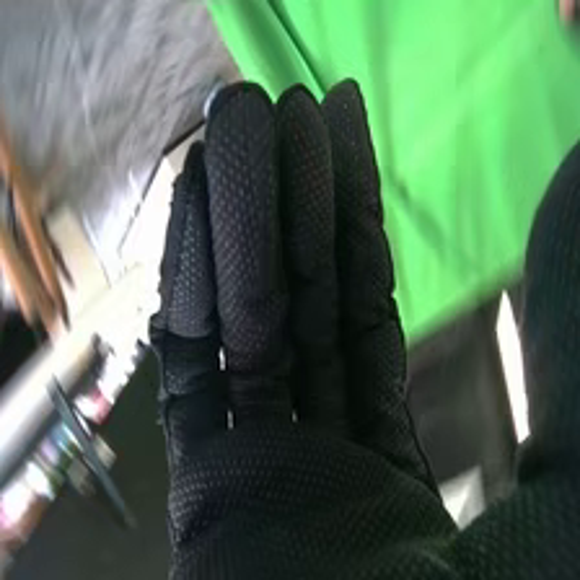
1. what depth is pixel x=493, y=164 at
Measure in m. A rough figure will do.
1.30 m
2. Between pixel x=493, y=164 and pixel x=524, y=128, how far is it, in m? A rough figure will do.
0.13 m
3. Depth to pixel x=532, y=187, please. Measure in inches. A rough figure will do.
50 in
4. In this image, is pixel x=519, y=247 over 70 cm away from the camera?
yes
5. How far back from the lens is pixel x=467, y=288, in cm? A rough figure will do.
147 cm
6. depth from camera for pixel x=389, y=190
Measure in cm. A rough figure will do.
142 cm
